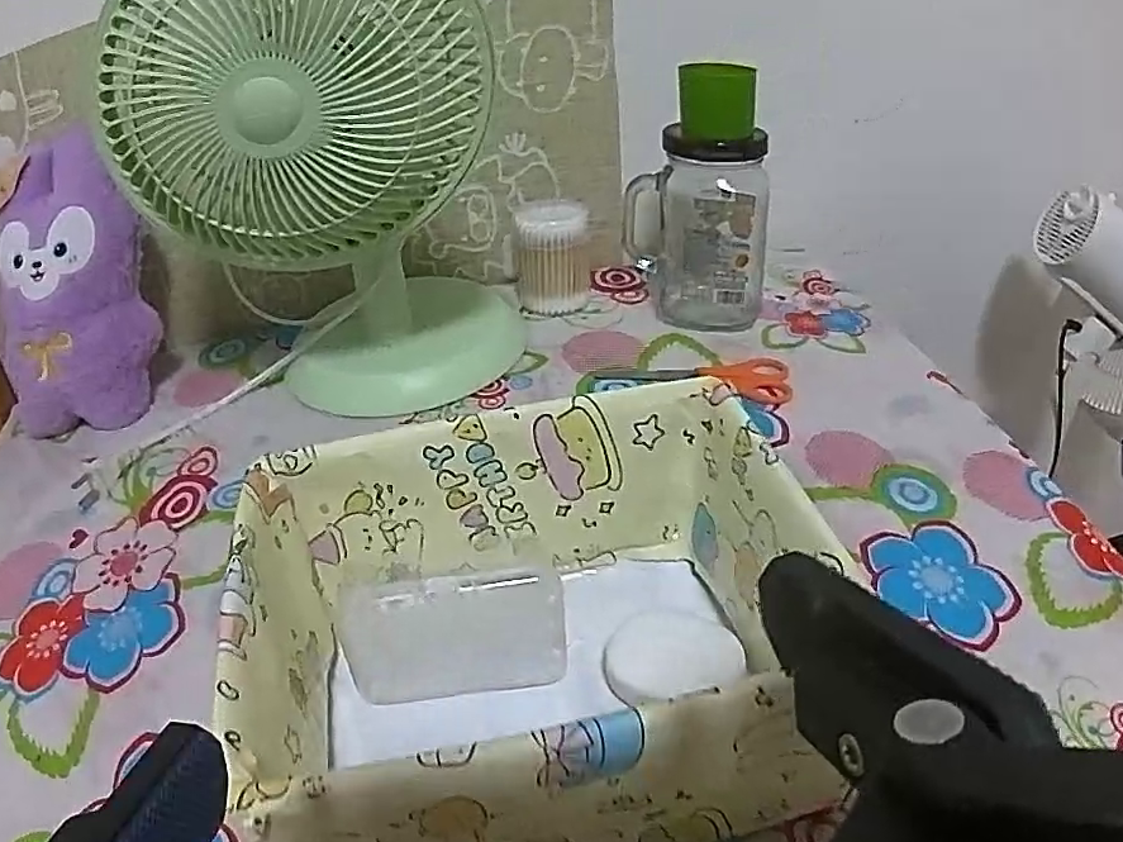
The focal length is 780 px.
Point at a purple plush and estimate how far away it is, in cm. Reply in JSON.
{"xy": [69, 284], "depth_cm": 45.1}
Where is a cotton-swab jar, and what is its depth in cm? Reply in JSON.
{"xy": [552, 256], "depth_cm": 54.6}
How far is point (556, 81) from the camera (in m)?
0.54
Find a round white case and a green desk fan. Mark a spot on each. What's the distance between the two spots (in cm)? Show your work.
Round white case: at (672, 657), depth ~ 29.5 cm
Green desk fan: at (301, 129), depth ~ 32.6 cm
Offset in the image plane ~ 28.9 cm
Depth offset = 32.6 - 29.5 = 3.1 cm
Total distance = sqrt(offset in the image plane**2 + depth offset**2) = sqrt(28.9**2 + 3.1**2) = 29.1 cm
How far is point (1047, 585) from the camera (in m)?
0.33
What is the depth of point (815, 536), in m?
0.24
